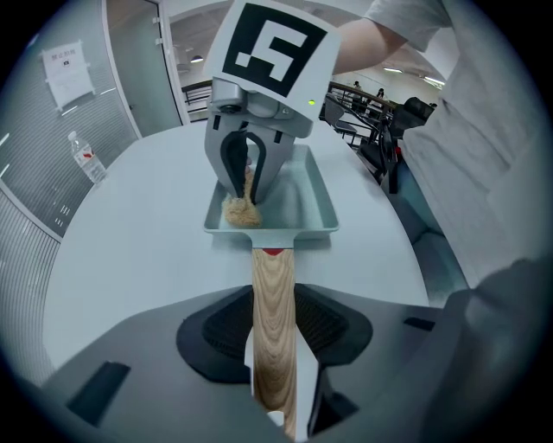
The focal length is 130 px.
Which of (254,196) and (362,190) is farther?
(362,190)

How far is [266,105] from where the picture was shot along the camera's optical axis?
0.087 metres

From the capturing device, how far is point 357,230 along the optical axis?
0.603 ft

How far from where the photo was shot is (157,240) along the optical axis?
0.520ft

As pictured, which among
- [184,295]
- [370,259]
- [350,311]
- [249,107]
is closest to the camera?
[350,311]

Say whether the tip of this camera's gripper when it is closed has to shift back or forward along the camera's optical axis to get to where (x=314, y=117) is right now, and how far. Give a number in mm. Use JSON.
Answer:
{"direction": "back", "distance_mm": 36}

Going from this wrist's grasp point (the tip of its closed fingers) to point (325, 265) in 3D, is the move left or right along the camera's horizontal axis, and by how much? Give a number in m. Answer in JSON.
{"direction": "right", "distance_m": 0.058}

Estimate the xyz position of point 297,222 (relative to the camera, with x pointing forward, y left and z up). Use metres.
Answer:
(0.185, -0.035, -0.002)

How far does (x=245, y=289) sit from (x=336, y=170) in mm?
288

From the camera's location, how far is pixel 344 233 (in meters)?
0.181

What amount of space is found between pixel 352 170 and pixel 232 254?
314mm

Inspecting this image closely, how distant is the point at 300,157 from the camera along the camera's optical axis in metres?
0.248

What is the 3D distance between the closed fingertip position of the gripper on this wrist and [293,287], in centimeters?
1.2

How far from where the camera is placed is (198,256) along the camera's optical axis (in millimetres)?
152

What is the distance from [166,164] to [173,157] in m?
0.034

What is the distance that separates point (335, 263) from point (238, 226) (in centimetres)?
13.7

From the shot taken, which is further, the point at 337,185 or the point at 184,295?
the point at 337,185

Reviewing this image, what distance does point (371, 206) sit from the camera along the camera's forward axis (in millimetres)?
215

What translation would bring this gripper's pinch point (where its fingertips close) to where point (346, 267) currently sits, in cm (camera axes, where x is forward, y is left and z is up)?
(4.1, -8.7, -0.7)

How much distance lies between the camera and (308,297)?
0.079 metres

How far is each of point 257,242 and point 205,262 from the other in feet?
0.267

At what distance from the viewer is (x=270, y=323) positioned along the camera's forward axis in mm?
90

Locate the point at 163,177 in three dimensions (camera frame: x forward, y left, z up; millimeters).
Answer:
(232, 245, 98)

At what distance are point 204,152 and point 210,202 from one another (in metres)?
0.210

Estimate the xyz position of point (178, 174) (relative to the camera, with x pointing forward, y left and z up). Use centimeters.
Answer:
(23.7, 20.6, 10.3)

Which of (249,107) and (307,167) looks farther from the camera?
(307,167)

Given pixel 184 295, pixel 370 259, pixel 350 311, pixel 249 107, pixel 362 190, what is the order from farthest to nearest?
pixel 362 190 → pixel 370 259 → pixel 184 295 → pixel 249 107 → pixel 350 311
